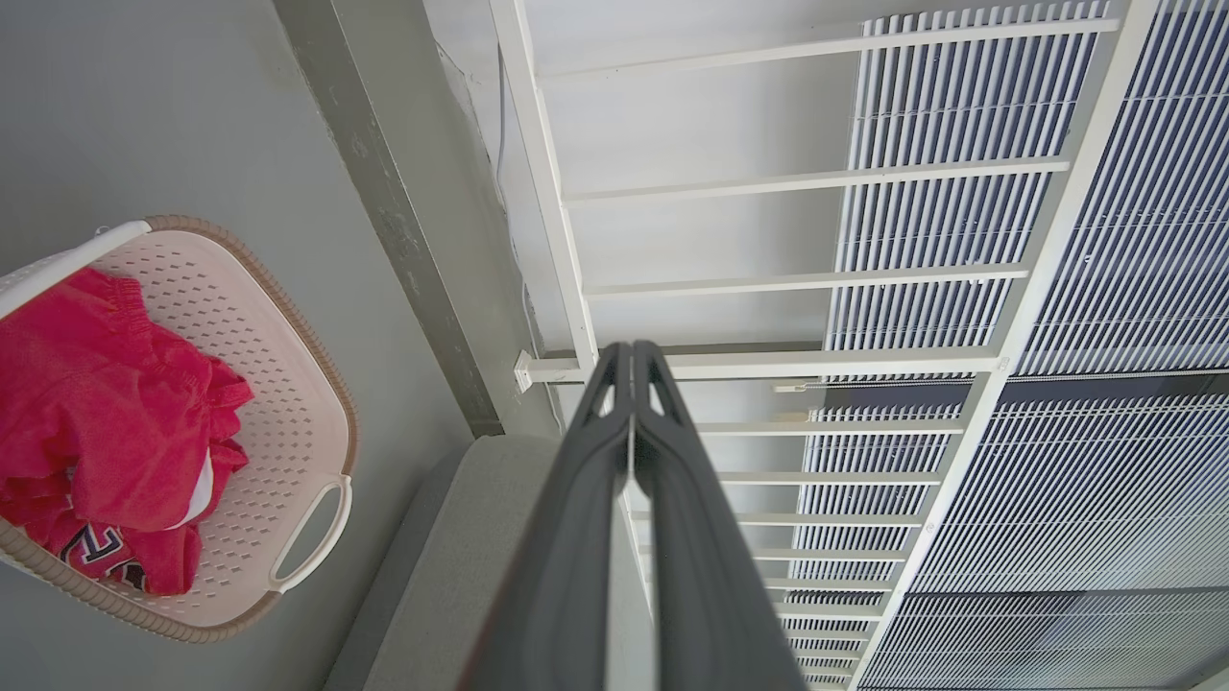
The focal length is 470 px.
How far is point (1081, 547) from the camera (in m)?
1.215
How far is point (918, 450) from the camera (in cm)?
110.0
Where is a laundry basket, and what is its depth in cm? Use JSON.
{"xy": [215, 298], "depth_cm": 37.5}
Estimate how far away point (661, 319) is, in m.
1.156
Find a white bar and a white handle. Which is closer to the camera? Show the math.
White bar: pixel (1034, 164), depth ≈ 66.6 cm
White handle: pixel (279, 583), depth ≈ 36.4 cm
Compare the depths: 36.4 < 66.6
Closer: white handle
